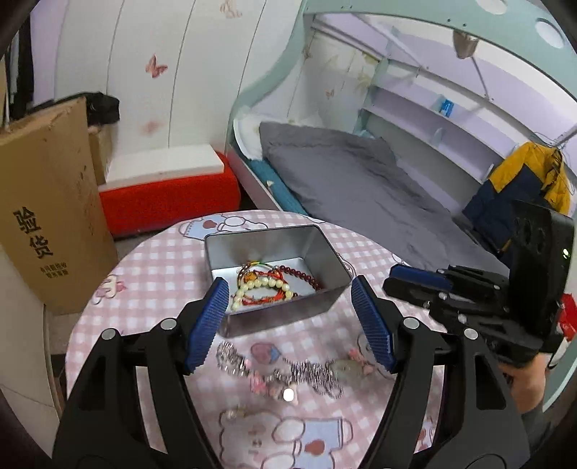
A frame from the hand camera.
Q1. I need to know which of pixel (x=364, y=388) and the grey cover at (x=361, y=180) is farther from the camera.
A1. The grey cover at (x=361, y=180).

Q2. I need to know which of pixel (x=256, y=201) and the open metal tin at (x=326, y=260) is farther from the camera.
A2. Pixel (x=256, y=201).

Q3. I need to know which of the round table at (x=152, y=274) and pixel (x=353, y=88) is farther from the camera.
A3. Pixel (x=353, y=88).

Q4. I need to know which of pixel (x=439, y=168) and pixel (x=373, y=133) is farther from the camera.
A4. Pixel (x=373, y=133).

